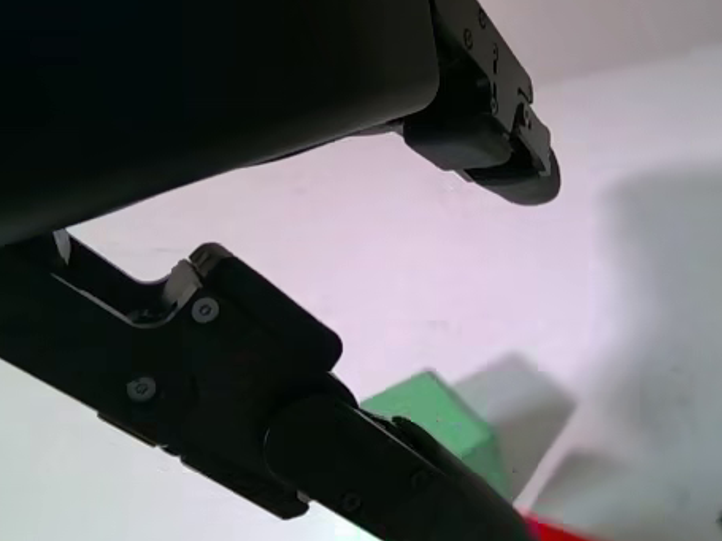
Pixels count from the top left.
> What's the z-distance of point x=659, y=524 from the camera?
0.233 m or so.
> From the camera's point of view, how much farther is point x=605, y=191 than point x=573, y=375?
It's 0.086 m deeper.
> distance from camera to point x=522, y=291?
Around 0.335 m.
> Which has the larger depth value, point x=549, y=99 or point x=694, y=310?
Point x=549, y=99 is further away.
> What's the straight distance from point x=522, y=291 over to point x=573, y=375?
Around 0.060 m.
> What is the depth value of point x=202, y=514?
The depth is 0.282 m.
